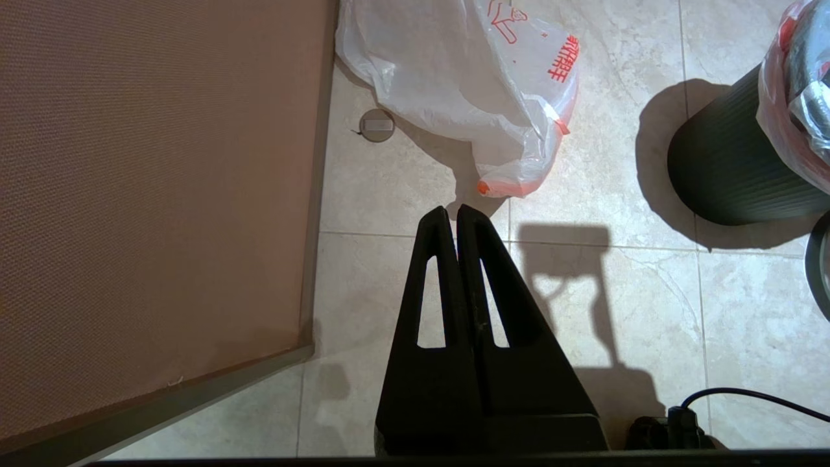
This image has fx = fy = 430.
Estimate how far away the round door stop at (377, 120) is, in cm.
74.6
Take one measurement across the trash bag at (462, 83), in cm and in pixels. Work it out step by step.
Real size ≈ 39.0 cm
Endpoints: (338, 24), (567, 133)
Size in the image = √((567 − 338)² + (133 − 24)²) = 254 px
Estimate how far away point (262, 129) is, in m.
0.440
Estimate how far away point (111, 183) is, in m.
0.253
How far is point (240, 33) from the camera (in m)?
0.374
